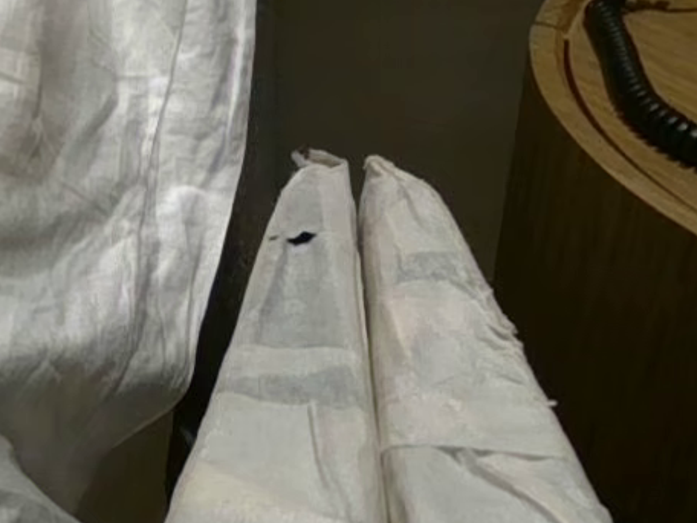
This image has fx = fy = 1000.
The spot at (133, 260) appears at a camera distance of 37.8 centimeters.
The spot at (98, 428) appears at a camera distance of 35.6 centimeters.
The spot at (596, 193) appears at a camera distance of 40.8 centimeters.
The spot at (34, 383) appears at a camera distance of 30.6 centimeters.
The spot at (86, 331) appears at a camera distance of 33.3 centimeters.
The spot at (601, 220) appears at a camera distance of 41.1 centimeters.
